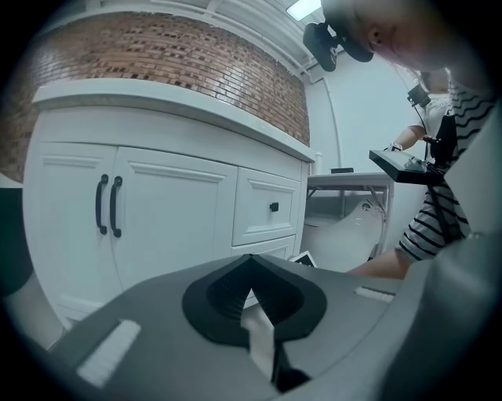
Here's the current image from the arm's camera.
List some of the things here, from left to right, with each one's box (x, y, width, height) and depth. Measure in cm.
- white cabinet: [111, 148, 126, 141]; 23.5 cm
- white cabinet: [233, 168, 67, 77]; 37.8 cm

